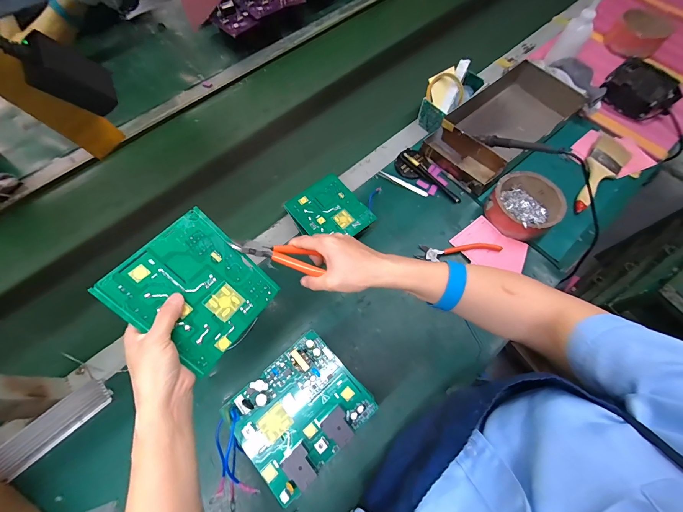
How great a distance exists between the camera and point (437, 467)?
23.0 centimetres

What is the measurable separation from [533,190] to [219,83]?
76.1 centimetres

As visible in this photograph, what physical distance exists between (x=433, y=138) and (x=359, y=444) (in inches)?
23.04

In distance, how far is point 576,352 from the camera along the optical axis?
262 millimetres

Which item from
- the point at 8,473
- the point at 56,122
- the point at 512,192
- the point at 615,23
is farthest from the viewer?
the point at 615,23

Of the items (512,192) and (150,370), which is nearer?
(150,370)

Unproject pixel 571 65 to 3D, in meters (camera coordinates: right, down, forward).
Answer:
(0.490, -0.405, 0.643)

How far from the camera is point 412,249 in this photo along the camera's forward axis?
56.5 cm

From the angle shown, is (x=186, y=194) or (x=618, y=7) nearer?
(x=186, y=194)

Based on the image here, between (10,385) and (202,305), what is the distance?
1.027 ft

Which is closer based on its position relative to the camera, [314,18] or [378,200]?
[378,200]

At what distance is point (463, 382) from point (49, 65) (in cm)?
57.2

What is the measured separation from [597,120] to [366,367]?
2.432ft

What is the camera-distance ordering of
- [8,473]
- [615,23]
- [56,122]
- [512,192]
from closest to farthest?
[56,122], [8,473], [512,192], [615,23]

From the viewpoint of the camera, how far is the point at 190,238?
0.322m

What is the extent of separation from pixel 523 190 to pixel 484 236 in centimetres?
13.6

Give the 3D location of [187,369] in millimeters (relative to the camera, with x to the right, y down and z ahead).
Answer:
(-151, 111, 295)

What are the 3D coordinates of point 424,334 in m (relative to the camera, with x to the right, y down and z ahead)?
(0.141, 0.132, 0.511)

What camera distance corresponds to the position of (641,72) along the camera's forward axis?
64.9cm

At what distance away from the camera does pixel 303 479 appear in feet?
0.936

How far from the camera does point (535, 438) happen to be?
20.6 cm

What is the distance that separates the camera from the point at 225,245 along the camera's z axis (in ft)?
1.110

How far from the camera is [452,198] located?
0.607 metres
